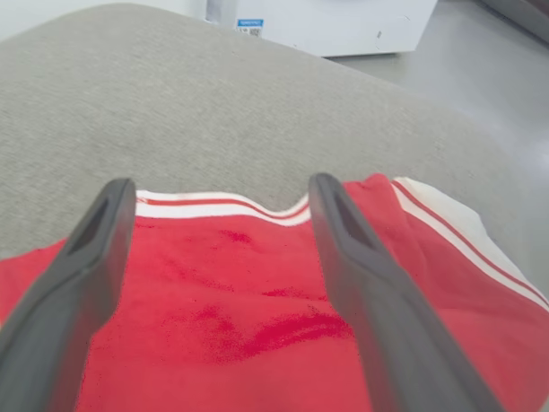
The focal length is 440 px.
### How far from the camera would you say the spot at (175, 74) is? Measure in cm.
41.3

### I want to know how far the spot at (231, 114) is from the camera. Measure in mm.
376

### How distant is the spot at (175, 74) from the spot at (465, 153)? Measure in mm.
280

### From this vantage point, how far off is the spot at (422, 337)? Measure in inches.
2.7

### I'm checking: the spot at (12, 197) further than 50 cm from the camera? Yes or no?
no

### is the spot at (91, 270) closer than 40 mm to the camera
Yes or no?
no

